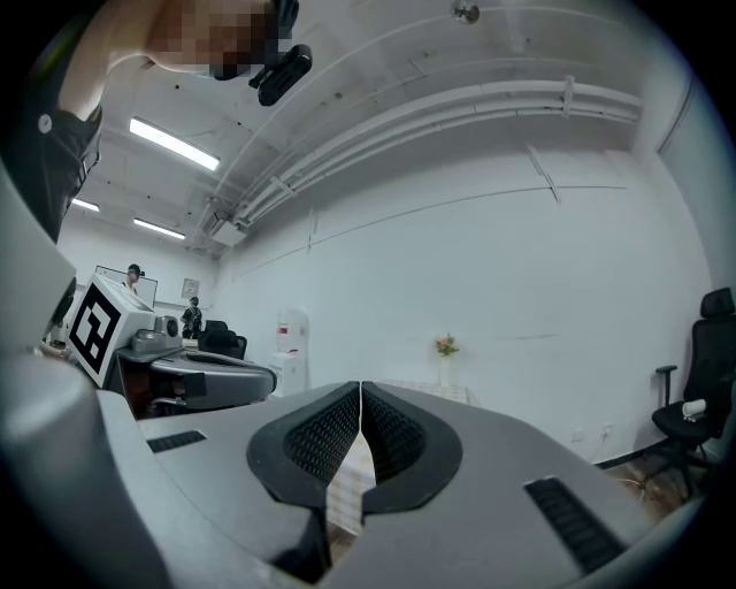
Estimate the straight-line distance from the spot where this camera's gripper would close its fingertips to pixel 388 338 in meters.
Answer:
1.218

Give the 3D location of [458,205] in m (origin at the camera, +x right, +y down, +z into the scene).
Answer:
(0.717, -0.673, 1.171)

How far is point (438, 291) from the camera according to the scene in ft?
3.771

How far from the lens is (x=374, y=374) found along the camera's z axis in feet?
4.184

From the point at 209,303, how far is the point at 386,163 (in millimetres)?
5365

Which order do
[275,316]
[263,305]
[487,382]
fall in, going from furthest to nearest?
[263,305] → [275,316] → [487,382]

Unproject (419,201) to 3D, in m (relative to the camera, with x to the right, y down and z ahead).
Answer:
(0.455, -0.768, 1.345)

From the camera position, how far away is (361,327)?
4.623 feet

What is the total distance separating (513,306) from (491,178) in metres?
1.005

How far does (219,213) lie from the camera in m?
2.311

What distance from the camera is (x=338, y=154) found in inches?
54.15

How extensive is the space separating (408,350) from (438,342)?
0.825ft

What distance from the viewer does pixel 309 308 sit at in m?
1.763

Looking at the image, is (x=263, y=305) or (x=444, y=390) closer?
(x=444, y=390)

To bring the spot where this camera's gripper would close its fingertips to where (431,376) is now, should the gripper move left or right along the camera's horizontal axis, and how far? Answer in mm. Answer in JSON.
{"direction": "right", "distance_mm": 454}

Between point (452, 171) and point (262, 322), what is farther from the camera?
point (262, 322)

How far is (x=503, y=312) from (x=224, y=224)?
3.849 m

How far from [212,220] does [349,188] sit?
101.73 inches

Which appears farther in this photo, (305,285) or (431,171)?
(305,285)

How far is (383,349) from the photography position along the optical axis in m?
1.277

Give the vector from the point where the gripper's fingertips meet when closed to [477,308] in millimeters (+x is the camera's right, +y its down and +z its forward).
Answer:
(726, 54, 892)

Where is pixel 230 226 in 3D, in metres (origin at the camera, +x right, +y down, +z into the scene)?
(-2.348, -1.153, 2.474)

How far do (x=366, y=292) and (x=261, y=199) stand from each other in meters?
1.834

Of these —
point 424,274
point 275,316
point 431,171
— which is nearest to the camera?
point 424,274

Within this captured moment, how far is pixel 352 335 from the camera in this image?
144.2 centimetres

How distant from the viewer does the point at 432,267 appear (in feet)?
3.932

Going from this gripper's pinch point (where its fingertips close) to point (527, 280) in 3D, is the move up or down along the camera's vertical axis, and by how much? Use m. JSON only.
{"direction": "up", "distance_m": 0.129}
